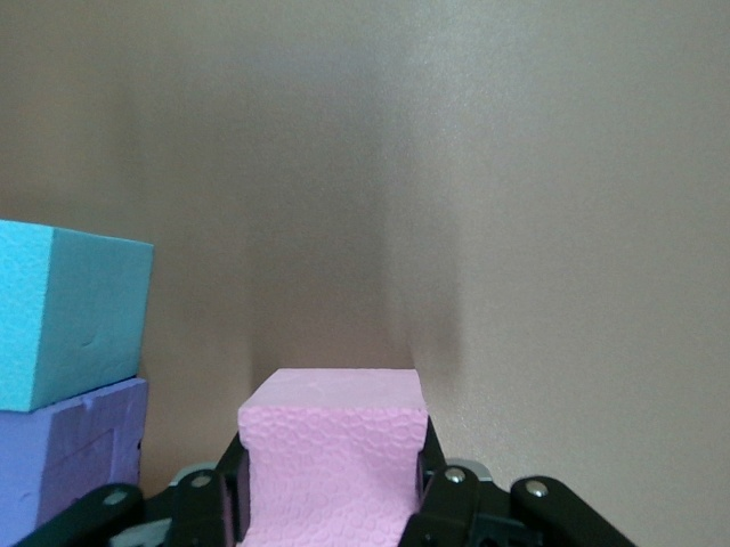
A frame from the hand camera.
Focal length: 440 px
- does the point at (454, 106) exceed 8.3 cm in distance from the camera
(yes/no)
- Yes.
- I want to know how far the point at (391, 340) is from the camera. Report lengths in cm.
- ~19.4 cm.
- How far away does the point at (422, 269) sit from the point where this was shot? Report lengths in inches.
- ~7.7 in.
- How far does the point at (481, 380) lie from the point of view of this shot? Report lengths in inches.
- ~7.6 in.
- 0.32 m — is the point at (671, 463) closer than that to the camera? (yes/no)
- Yes.
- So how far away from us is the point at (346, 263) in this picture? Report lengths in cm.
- ~19.6 cm.
